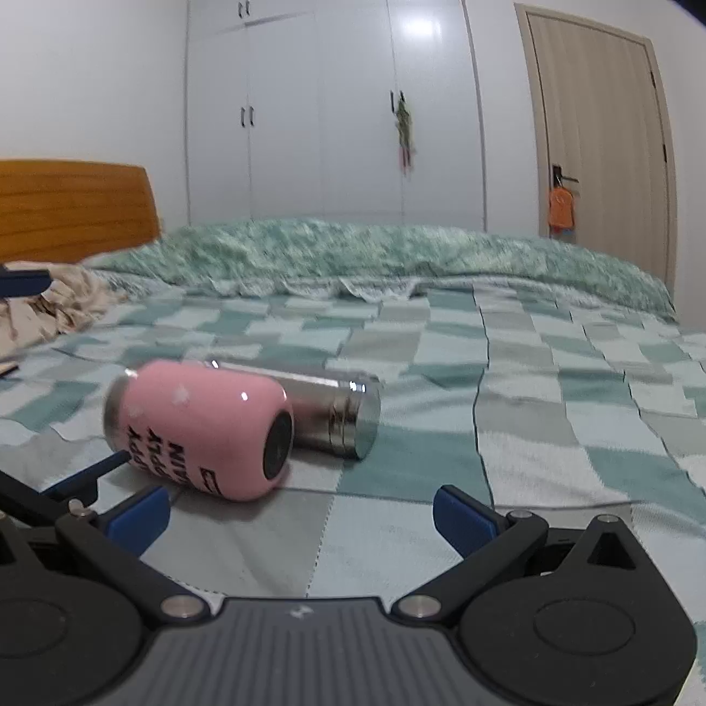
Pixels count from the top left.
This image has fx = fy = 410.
**Question:** Can you see whether the green quilt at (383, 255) or the pink cup is farther from the camera?
**Answer:** green quilt

**Question:** need width of the pink cup
Give it in cm. Digits only.
**Answer:** 7.7

**Question:** Seen from the camera, which is farther off, the steel flask or the wooden headboard?
**Answer:** wooden headboard

**Question:** Give the 3D distance separating the steel flask at (328, 407) and the pink cup at (199, 430). Give it in cm. Digits only.
**Answer:** 9.4

